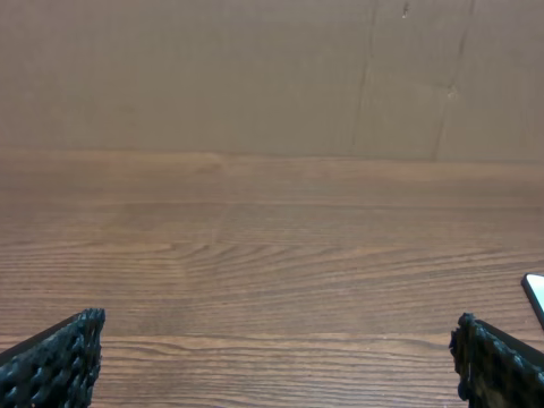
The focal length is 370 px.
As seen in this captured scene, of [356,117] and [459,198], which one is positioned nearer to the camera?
[459,198]

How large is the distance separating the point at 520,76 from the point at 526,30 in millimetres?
68

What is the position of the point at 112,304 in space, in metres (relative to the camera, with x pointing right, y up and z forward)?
(-0.138, -0.087, 0.325)

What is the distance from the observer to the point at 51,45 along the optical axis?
528 mm

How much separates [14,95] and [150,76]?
0.207 m

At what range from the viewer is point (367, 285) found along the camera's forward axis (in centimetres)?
35.5

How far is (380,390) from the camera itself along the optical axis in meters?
0.261

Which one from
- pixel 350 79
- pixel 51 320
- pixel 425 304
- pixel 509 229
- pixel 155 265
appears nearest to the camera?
pixel 51 320

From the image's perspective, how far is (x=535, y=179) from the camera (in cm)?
57.7

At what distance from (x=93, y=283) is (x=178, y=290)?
80 millimetres

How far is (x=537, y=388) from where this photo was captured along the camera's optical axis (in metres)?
0.068

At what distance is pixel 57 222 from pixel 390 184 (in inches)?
17.30

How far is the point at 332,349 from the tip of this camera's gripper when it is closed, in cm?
21.5

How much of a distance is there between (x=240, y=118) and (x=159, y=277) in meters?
0.313

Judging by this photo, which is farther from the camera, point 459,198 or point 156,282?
point 459,198

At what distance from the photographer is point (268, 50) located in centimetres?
53.7

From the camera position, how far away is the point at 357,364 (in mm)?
279

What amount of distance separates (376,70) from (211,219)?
0.338m

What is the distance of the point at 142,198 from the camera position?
479 mm

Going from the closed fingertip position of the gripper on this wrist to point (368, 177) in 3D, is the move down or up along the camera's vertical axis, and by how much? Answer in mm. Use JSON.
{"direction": "up", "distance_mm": 75}

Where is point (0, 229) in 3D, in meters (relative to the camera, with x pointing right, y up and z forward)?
(-0.299, -0.028, 0.414)

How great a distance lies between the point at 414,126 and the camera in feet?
1.954

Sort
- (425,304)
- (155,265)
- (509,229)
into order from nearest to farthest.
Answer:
(425,304) < (155,265) < (509,229)

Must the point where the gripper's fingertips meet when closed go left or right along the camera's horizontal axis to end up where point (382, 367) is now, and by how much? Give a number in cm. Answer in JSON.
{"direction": "right", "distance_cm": 8.2}

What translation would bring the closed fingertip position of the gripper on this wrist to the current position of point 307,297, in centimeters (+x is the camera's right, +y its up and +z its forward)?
(3.1, -5.2, 24.3)

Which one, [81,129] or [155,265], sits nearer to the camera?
[155,265]

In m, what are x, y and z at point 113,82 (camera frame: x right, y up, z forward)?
(-0.234, 0.181, 0.554)
